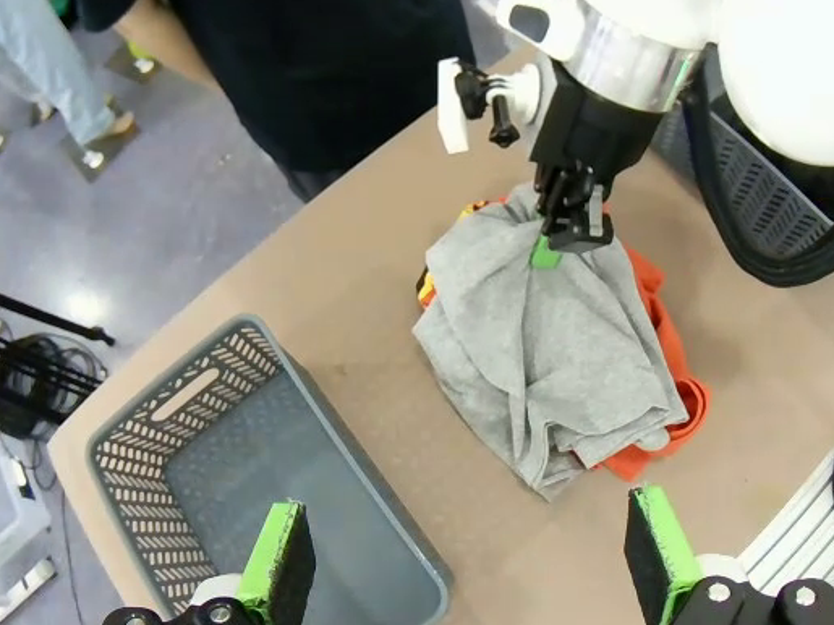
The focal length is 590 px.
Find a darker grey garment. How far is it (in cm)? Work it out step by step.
Position in the image: (546, 358)
Edge pixels: (479, 213), (602, 459)
Size in pixels = √((602 - 479)² + (459 - 213)²) = 275 px
Physical size ≈ 23.5 cm
Depth = focal length × physical size / size in pixels = 590 × 23.5 / 275 = 50.4 cm
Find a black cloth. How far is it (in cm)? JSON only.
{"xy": [323, 34], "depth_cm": 61.9}
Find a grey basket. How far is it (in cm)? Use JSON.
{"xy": [232, 433], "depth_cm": 58.7}
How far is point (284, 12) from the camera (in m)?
0.57
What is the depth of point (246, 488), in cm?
56.8
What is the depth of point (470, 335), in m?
0.49
